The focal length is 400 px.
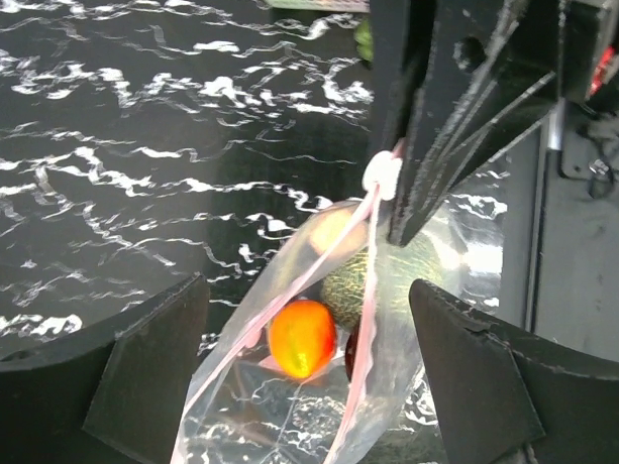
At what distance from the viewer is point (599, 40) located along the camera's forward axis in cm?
10.6

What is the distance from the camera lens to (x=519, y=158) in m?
0.44

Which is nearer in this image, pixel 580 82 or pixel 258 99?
pixel 580 82

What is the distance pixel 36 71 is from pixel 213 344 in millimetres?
434

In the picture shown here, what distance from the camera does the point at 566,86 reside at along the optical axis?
12.4 cm

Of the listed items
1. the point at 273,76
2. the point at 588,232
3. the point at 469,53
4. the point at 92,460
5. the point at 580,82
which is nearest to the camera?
the point at 92,460

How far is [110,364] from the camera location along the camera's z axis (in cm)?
7.7

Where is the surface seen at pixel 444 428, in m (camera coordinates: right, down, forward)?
(0.036, 0.053, 0.103)

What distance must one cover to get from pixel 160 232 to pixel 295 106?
22.5cm

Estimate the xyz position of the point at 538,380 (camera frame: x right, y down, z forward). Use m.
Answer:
(0.037, 0.024, 0.062)

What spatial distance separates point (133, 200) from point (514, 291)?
1.507 ft

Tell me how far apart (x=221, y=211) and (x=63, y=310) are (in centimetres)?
23.7

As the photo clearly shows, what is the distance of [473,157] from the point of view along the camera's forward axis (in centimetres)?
14.6

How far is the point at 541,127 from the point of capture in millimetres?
437

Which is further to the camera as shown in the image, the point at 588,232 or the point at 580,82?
the point at 588,232

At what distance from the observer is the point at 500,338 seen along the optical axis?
9.1cm

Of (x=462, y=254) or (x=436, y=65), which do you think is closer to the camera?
(x=436, y=65)

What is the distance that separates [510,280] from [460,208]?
0.10 metres

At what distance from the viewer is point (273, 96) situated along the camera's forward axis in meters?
0.48

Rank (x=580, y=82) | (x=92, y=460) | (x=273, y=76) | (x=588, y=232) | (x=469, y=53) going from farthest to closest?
1. (x=273, y=76)
2. (x=588, y=232)
3. (x=580, y=82)
4. (x=469, y=53)
5. (x=92, y=460)

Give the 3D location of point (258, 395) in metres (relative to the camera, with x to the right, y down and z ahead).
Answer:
(-0.059, 0.188, 0.448)

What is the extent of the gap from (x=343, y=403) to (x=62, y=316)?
0.36 m

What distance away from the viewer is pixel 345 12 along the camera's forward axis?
0.48 m
